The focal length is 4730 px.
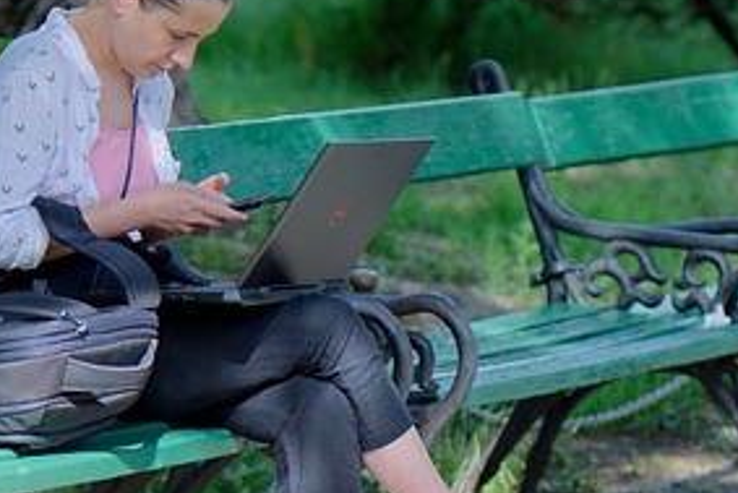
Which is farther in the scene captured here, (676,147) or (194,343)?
(676,147)

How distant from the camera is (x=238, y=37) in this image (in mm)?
20905

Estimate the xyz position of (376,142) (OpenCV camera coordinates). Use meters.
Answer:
(0.01, -0.18, 8.01)

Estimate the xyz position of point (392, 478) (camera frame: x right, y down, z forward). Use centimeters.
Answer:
(4, 40, 818)

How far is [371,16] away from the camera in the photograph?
20.4 meters

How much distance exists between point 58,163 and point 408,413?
74 cm

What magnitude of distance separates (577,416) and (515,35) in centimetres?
810

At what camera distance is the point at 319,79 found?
63.4 feet

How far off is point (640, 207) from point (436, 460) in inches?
203

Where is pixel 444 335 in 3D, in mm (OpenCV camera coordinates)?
(162, 190, 10118)

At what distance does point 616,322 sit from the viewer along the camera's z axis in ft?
35.5

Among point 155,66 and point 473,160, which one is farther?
point 473,160

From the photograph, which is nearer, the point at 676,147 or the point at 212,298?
the point at 212,298

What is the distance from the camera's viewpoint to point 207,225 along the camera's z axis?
8257 millimetres

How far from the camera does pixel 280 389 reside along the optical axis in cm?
804

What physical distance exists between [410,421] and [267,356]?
30 cm

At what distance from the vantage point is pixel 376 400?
8.06 meters

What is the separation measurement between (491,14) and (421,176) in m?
10.5

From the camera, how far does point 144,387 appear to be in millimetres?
8073

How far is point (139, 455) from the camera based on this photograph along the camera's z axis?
784cm

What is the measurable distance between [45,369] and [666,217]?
8714mm
